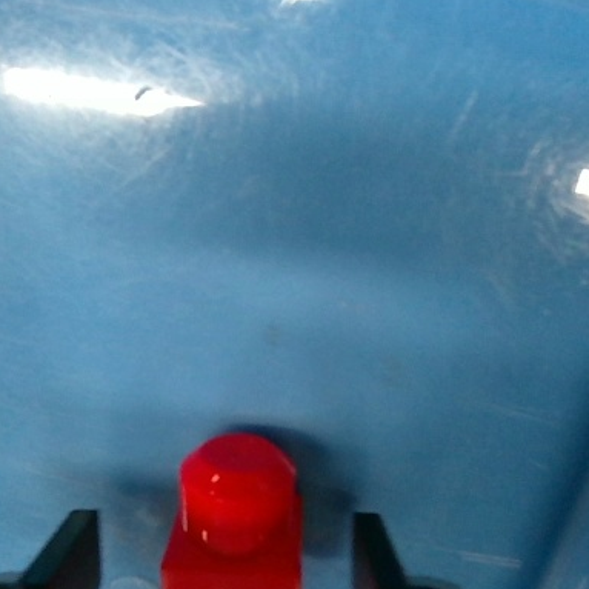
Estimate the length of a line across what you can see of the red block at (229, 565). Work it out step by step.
Actual size ~ 3.1 cm
Edge pixels: (162, 565), (300, 565)
Size in pixels = 300 - 162 = 138 px
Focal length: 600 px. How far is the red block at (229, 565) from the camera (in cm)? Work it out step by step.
Depth = focal length * actual size / size in pixels = 600 * 3.1 / 138 = 13.5 cm
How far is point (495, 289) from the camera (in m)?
0.14
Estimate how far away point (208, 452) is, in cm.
14.0
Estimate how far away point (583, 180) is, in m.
0.13
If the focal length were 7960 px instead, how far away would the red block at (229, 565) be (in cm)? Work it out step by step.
Depth = focal length * actual size / size in pixels = 7960 * 3.1 / 138 = 178.8 cm
